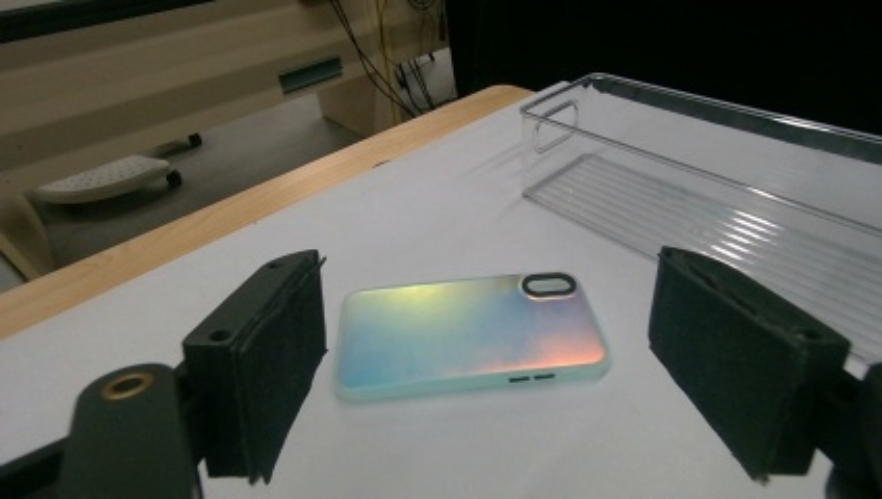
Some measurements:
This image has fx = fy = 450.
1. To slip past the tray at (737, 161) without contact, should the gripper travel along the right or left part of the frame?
left
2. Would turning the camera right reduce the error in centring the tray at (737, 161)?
yes
